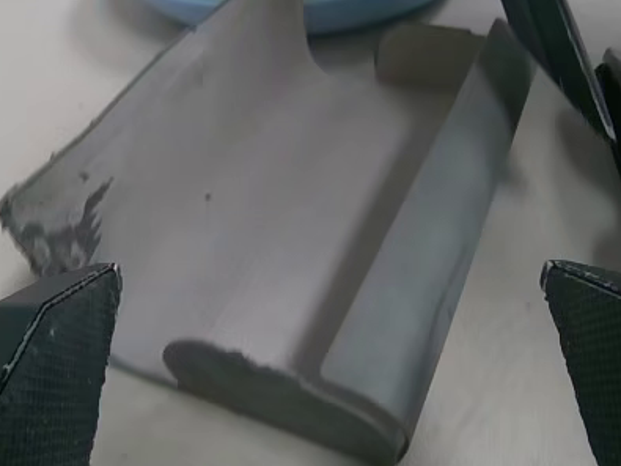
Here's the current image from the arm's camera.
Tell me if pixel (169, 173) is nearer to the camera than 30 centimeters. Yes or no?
yes
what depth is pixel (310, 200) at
20.3 centimeters
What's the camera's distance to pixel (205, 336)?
16.7 centimeters
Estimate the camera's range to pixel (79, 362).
8.3 centimeters
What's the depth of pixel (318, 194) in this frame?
20.4 centimeters
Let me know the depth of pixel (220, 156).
21.7 centimeters
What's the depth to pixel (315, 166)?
21.5 centimeters
